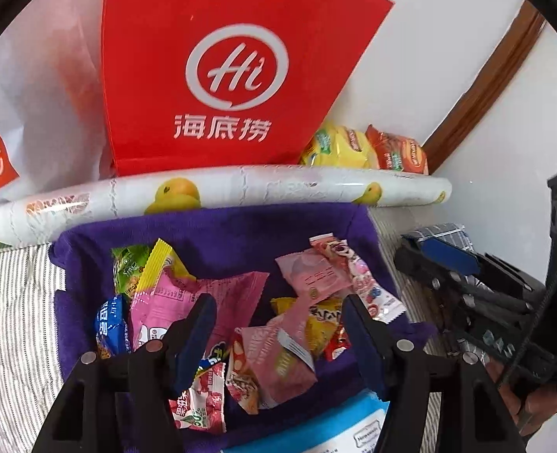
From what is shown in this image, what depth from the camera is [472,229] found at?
48.1 cm

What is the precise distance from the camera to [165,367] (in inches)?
2.50

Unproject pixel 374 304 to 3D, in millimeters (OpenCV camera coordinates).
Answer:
(91, 73, 206)

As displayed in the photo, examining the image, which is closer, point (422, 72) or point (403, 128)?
point (422, 72)

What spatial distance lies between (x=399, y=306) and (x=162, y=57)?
0.289 m

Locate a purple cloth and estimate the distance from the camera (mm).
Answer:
[244,239], 252 mm

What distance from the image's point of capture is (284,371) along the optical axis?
0.419 feet

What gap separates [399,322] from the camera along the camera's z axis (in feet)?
0.773

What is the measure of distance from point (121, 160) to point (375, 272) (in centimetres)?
31.2

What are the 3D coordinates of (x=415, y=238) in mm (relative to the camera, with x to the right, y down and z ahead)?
(213, 17, 331)

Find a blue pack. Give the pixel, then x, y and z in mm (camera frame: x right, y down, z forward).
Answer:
(303, 442), at (18, 152, 118)

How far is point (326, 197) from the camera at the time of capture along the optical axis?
278 millimetres

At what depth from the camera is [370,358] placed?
73mm

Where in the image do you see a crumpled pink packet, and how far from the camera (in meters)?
(272, 367), 0.128 meters

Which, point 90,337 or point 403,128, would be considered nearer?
point 90,337

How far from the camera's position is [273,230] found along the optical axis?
0.866 feet

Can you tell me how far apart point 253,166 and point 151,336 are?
178 mm

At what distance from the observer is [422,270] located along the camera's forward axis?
0.441ft

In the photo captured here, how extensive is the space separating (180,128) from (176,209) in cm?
7.7

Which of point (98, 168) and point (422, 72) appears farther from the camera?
point (422, 72)
